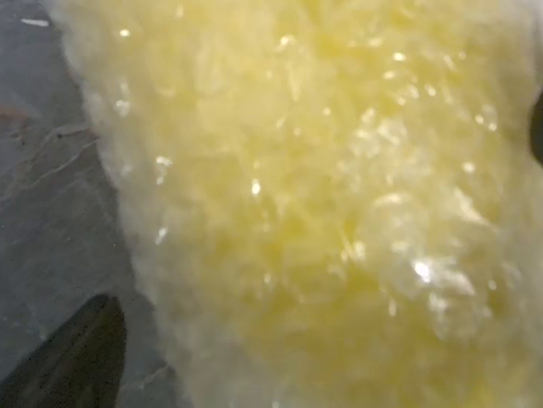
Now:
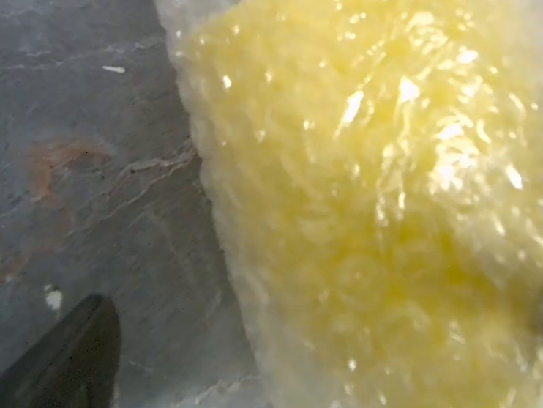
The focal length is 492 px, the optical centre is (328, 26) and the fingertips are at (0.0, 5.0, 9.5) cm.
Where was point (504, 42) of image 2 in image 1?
out of view
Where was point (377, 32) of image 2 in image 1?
out of view
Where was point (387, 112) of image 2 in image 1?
[325, 43]
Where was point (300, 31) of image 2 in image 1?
out of view
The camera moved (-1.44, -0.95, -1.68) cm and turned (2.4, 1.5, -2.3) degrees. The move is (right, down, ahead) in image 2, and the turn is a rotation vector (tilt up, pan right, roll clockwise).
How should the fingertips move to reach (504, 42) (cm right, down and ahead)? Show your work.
Same point in image 1: out of view, so can't triangulate
Depth by eye ≈ 9.3 cm
Right of the camera = (x - centre x) × depth / focal length = (504 - 328) × 9.3 / 492 = 3.3 cm
Down from the camera = (y - centre y) × depth / focal length = (42 - 26) × 9.3 / 492 = 0.3 cm
From the fingertips = (right, down, depth) - fingertips = (3.3, 0.3, 9.3) - (0.0, 5.0, 9.5) = (3.3, -4.7, -0.2) cm
Between the fingers? no
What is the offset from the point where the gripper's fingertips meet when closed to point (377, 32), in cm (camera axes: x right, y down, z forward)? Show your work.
Same point in image 1: out of view, so can't triangulate
Depth by eye ≈ 8.8 cm
Right of the camera = (x - centre x) × depth / focal length = (377 - 328) × 8.8 / 492 = 0.9 cm
Down from the camera = (y - centre y) × depth / focal length = (32 - 26) × 8.8 / 492 = 0.1 cm
From the fingertips = (right, down, depth) - fingertips = (0.9, 0.1, 8.8) - (0.0, 5.0, 9.5) = (0.9, -4.9, -0.7) cm
Between the fingers? no
